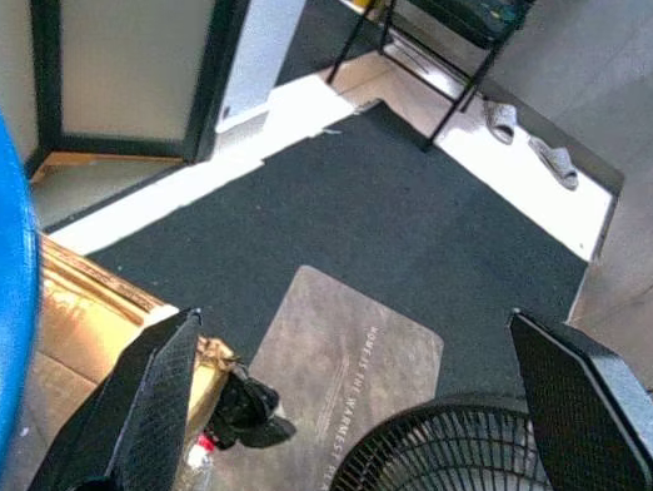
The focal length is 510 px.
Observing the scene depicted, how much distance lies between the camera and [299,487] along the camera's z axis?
79.9cm

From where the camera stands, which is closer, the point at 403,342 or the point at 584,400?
the point at 584,400

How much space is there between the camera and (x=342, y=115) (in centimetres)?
145.7

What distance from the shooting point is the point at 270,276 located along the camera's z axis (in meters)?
1.025

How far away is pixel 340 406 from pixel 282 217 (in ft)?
1.431

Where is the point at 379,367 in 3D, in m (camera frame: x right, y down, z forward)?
(0.105, 0.243, 1.000)

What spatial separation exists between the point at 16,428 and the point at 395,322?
3.356 ft

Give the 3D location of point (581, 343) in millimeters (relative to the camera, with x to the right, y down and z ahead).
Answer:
(45, 17, 90)

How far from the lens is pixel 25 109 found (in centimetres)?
86.2

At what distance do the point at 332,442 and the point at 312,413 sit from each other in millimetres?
59

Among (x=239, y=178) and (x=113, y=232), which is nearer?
(x=113, y=232)

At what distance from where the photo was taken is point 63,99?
2.992 ft

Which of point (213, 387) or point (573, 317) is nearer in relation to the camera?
point (213, 387)

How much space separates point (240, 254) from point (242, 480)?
43.2cm

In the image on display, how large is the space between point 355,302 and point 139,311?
27.85 inches

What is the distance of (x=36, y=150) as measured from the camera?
946mm

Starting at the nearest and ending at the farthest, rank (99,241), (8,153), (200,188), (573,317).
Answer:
(8,153)
(99,241)
(200,188)
(573,317)

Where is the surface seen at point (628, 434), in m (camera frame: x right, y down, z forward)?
(0.043, 0.027, 0.072)

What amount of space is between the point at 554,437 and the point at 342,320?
37.34 inches

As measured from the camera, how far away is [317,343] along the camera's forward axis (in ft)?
3.202

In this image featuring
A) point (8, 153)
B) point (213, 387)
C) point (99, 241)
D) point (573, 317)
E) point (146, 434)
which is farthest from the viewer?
point (573, 317)

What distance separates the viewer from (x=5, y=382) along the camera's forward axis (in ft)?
0.320

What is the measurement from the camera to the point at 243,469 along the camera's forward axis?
30.93 inches
